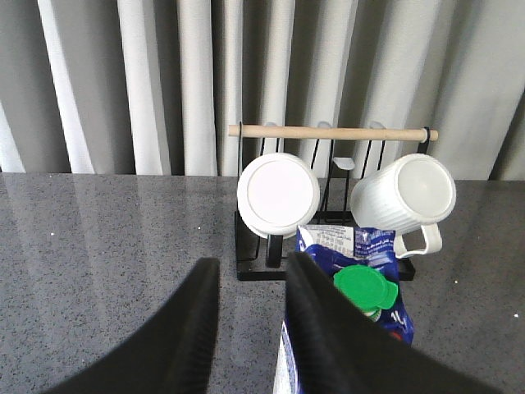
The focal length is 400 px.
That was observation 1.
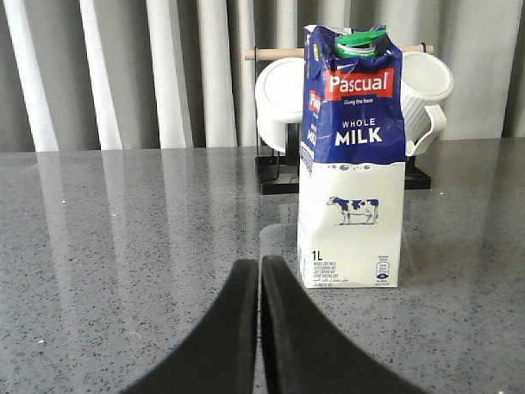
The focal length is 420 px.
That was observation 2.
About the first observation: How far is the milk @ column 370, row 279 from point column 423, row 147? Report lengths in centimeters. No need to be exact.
Roughly 29 cm.
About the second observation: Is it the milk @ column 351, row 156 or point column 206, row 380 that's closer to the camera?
Point column 206, row 380, by the look of it.
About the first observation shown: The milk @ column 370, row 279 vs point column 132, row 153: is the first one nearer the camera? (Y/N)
Y.
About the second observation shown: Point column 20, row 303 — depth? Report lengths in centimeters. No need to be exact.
Point column 20, row 303 sits about 35 cm away.
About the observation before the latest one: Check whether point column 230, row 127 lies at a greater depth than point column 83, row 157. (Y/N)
N.
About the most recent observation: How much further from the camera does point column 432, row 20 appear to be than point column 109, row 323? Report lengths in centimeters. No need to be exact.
Around 39 cm deeper.
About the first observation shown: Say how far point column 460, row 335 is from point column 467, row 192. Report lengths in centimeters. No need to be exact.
34 cm or so.
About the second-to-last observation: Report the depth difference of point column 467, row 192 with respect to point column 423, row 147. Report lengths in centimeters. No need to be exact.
Roughly 23 cm.
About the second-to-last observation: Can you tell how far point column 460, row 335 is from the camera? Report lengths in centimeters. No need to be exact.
Point column 460, row 335 sits about 45 cm away.
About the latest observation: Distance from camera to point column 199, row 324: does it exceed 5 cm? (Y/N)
Y.
